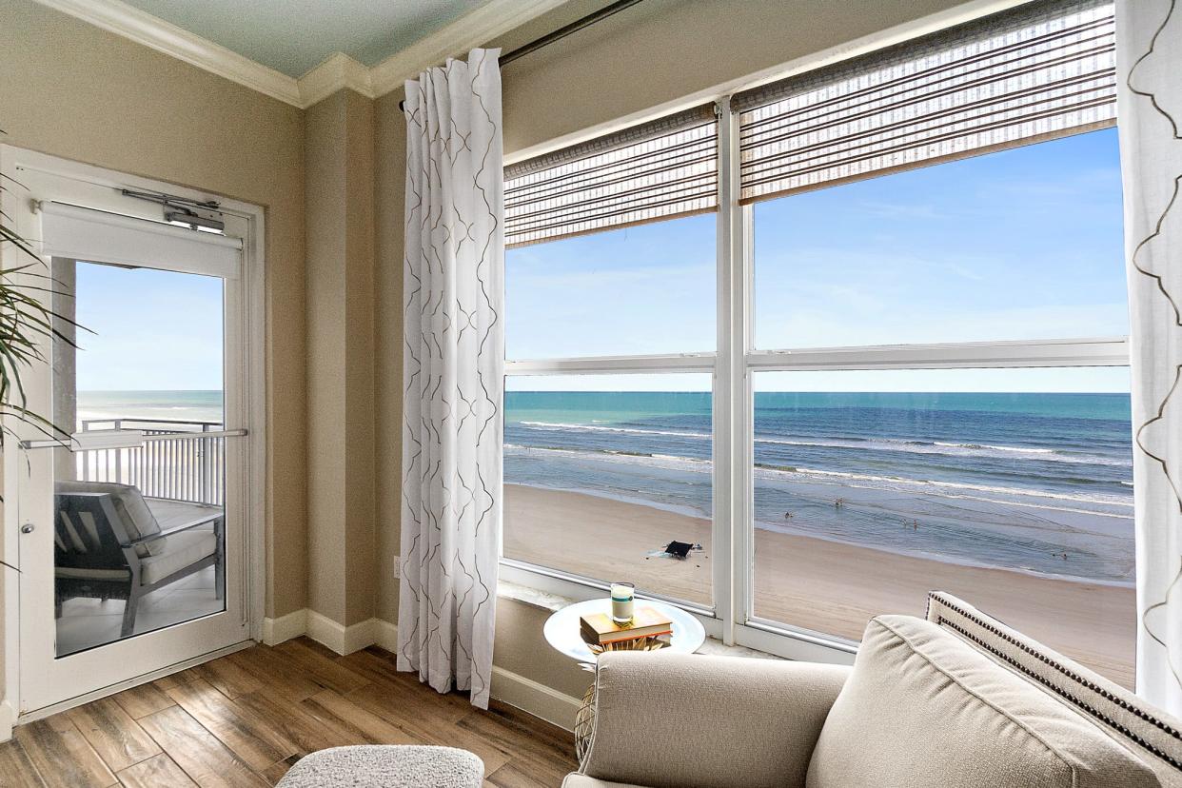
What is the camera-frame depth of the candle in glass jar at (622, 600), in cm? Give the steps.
Edge pixels: (622, 583), (622, 623)
Physical size across the view: about 11.4 cm
Size in pixels = 623 - 583 = 40 px
Focal length: about 590 px
Depth = focal length * physical size / size in pixels = 590 * 11.4 / 40 = 168.2 cm
